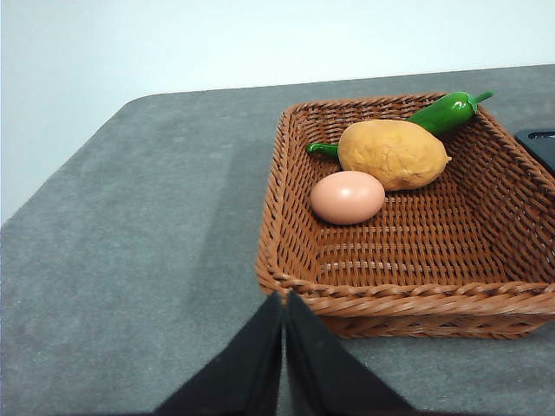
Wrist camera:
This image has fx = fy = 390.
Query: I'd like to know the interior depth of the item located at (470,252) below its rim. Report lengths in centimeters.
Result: 5
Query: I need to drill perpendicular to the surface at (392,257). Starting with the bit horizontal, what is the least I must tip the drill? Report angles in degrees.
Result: 89
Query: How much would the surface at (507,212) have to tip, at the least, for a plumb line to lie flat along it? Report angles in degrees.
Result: 26
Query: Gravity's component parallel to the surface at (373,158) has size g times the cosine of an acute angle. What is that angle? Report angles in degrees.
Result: 24
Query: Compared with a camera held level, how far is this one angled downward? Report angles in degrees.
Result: 33
